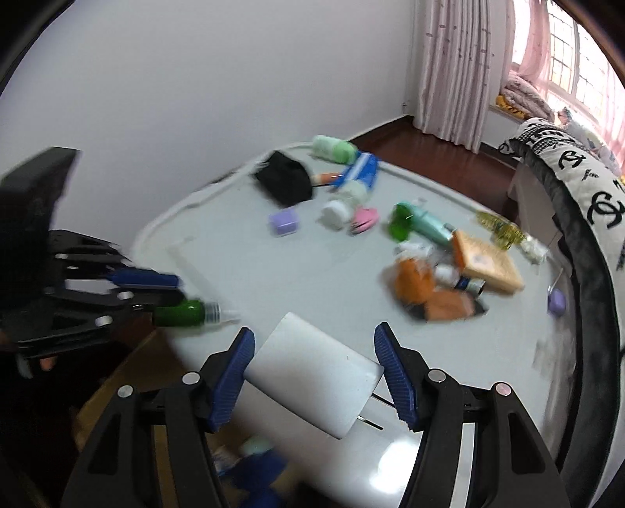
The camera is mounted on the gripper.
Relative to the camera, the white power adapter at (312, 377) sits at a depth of 89 mm.
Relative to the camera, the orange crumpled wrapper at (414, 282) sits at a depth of 215 mm.
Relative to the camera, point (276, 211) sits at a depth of 348 mm.
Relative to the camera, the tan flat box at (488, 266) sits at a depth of 221 mm.
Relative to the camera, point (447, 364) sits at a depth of 184 mm.
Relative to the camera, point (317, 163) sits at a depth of 445 mm.
